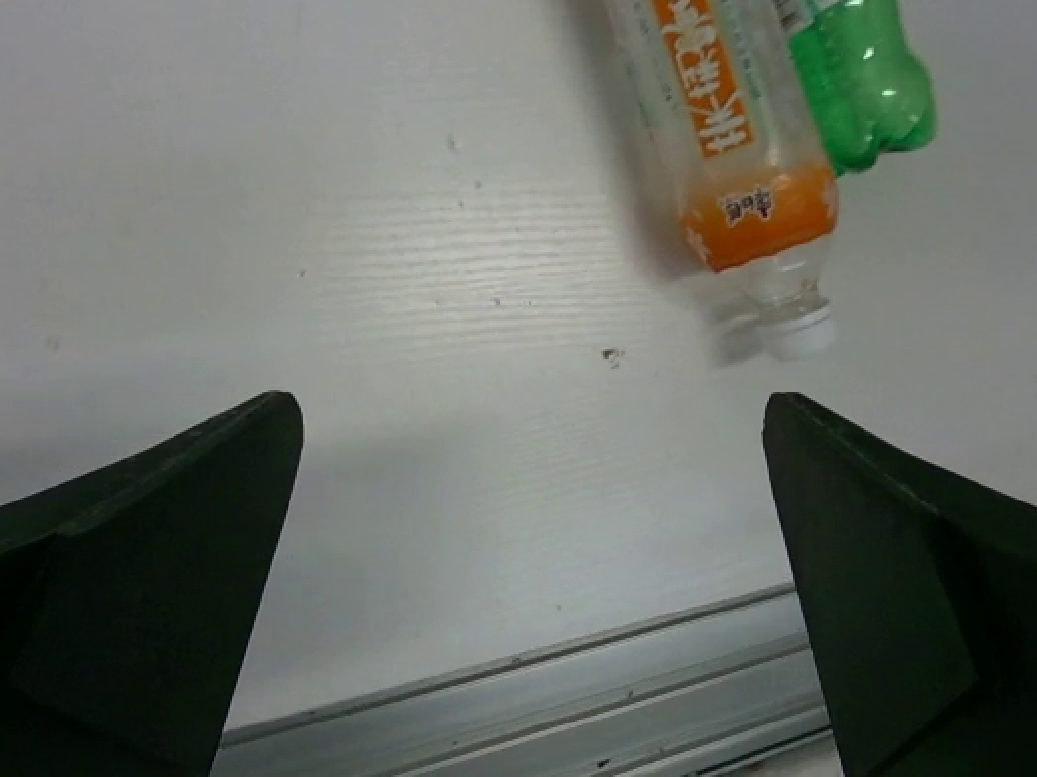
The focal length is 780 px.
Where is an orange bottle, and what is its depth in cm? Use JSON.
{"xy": [714, 76], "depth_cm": 28.3}
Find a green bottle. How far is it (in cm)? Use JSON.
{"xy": [847, 26], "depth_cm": 30.7}
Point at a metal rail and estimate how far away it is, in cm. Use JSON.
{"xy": [576, 692], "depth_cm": 31.7}
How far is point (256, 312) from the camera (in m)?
0.280
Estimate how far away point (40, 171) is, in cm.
25.8
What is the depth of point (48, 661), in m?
0.078
